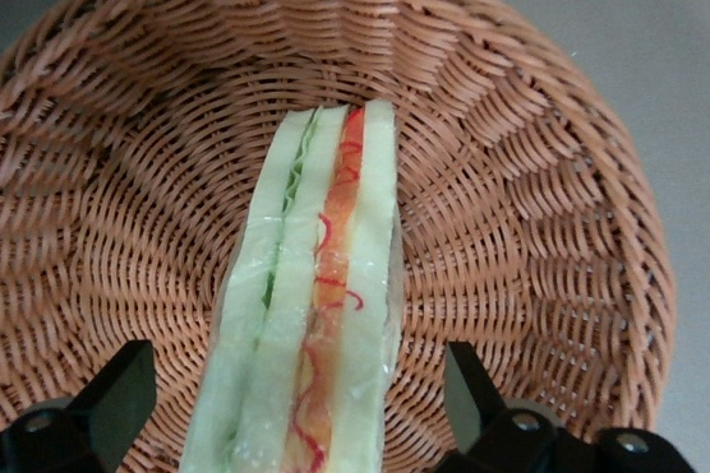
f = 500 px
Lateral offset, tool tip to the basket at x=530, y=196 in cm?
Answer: Right 9.2 centimetres
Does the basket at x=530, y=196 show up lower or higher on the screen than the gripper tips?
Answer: Higher
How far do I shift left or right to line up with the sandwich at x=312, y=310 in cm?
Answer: Right 0.4 centimetres
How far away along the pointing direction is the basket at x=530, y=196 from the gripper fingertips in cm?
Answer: 5.0 centimetres
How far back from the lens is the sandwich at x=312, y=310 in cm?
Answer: 14.4 centimetres
